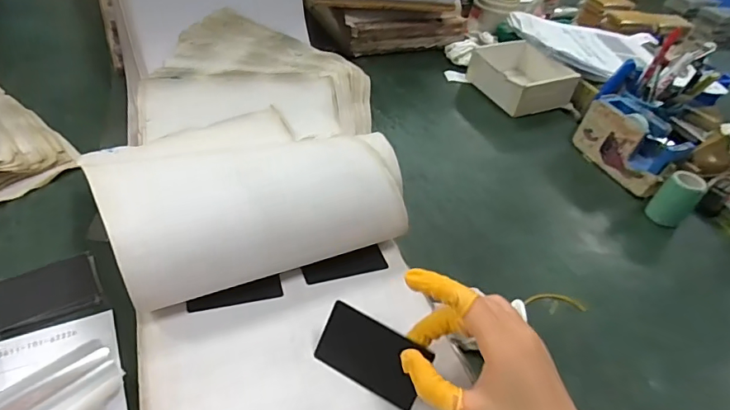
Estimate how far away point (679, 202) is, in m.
0.568
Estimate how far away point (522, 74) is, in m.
0.771
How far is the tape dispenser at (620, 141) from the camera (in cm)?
65.6
